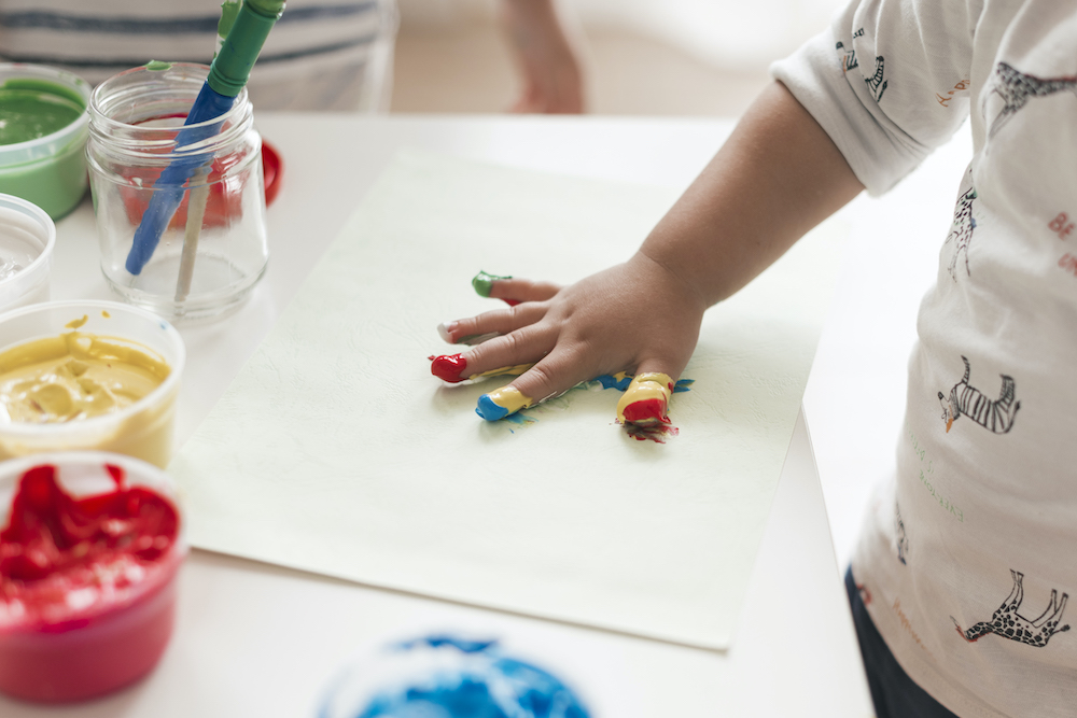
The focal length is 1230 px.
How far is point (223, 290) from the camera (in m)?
0.531
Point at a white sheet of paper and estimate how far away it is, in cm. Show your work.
Pixel: (478, 481)
Edge pixels: (220, 406), (791, 433)
Size in pixels = √((791 - 220)² + (433 - 406)²) = 572 px
True size ≈ 22.0 cm
Depth = focal length · true size / size in pixels = 1230 · 22.0 / 572 = 47.3 cm
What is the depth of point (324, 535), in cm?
43.7
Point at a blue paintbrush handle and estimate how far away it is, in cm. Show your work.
Pixel: (177, 177)
Edge pixels: (129, 271), (218, 93)
Size in pixels = √((218 - 129)² + (271 - 93)²) = 199 px
True size ≈ 8.2 cm
Depth = focal length · true size / size in pixels = 1230 · 8.2 / 199 = 50.7 cm
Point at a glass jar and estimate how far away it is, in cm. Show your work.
Pixel: (181, 200)
Edge pixels: (147, 67), (205, 317)
Size in pixels = √((205 - 147)² + (317 - 67)²) = 257 px
True size ≈ 10.9 cm
Depth = focal length · true size / size in pixels = 1230 · 10.9 / 257 = 52.2 cm
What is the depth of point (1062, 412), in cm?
45.4
